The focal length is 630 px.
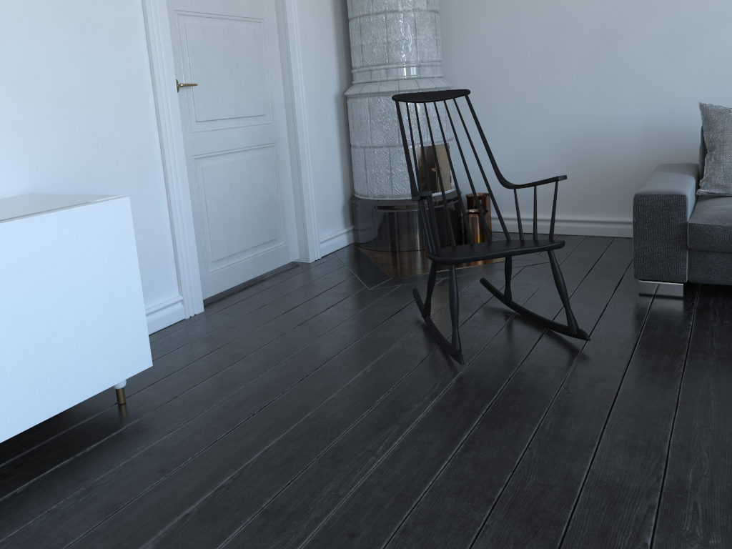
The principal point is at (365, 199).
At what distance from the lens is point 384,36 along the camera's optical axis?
12.9 ft

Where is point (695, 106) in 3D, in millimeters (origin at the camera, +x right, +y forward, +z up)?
(1926, 3675, 541)

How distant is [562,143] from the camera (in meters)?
4.10

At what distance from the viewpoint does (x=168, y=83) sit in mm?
2950

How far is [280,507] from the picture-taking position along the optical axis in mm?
1586

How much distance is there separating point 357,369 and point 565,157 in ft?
7.80

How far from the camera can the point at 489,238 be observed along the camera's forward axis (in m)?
2.79

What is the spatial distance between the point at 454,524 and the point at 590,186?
9.79 ft

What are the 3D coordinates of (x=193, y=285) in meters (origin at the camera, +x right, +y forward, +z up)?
(-0.85, 3.11, -0.43)

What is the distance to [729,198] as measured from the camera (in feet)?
9.92

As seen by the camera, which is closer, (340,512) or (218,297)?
(340,512)

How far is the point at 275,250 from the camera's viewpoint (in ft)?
12.4

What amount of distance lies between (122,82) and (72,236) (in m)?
1.04

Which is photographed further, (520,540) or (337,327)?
(337,327)

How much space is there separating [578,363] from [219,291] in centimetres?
191

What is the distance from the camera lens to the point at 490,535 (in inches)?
56.2

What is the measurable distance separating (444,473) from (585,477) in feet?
1.18

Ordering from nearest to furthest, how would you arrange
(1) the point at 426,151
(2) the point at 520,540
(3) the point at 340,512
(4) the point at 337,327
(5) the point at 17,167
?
1. (2) the point at 520,540
2. (3) the point at 340,512
3. (5) the point at 17,167
4. (4) the point at 337,327
5. (1) the point at 426,151

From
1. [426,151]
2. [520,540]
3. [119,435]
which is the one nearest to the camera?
[520,540]

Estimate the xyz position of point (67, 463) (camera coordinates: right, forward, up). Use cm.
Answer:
(-88, 186, -78)

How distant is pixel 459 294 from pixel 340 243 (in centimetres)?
132

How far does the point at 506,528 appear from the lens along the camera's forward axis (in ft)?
4.74

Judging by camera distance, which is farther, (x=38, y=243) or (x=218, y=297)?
(x=218, y=297)
